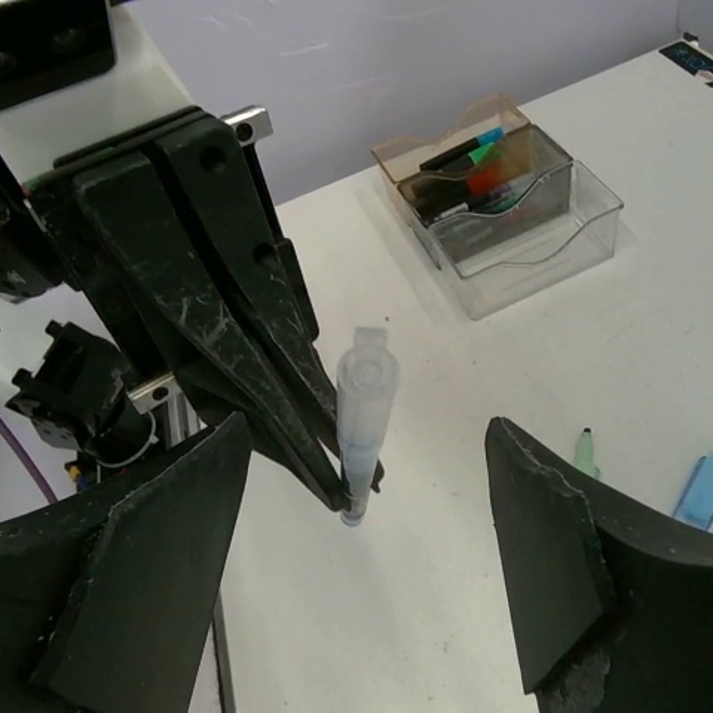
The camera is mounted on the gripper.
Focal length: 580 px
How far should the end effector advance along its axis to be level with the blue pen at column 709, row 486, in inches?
4

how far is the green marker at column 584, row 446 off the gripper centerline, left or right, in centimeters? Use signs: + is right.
16

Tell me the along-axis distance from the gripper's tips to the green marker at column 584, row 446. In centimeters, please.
16

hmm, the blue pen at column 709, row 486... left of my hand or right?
right

